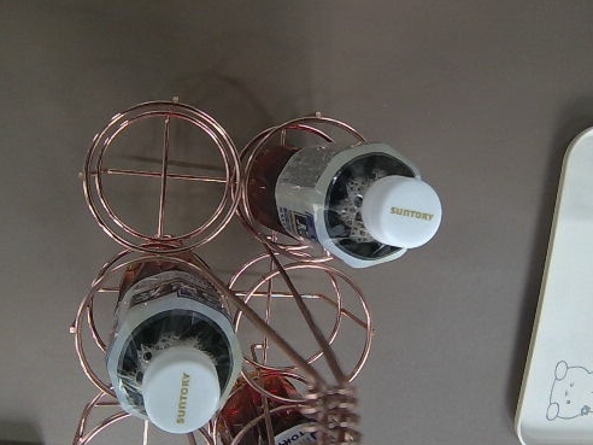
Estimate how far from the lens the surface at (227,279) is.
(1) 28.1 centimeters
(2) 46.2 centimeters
(2)
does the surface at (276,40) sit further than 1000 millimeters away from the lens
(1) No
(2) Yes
(1)
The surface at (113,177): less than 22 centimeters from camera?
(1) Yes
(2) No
(2)
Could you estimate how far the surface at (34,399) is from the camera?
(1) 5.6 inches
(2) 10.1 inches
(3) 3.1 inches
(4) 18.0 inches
(4)
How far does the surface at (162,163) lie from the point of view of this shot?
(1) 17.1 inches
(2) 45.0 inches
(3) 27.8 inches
(1)
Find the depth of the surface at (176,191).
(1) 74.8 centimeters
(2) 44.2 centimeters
(2)
